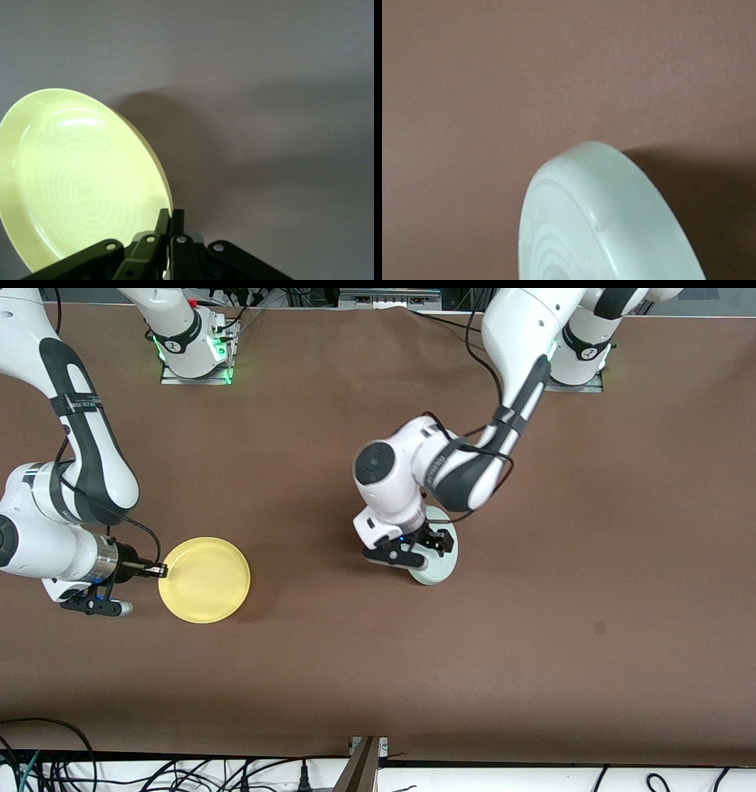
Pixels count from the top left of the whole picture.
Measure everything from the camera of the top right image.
For this photo, is pixel <676, 228> or pixel <532, 155> closer to the camera?
=> pixel <676, 228>
Estimate the camera's range to the green plate near <605, 259>.
=> around 12.9 cm
More than 33 cm between the camera and pixel <706, 139>? Yes or no?
=> no
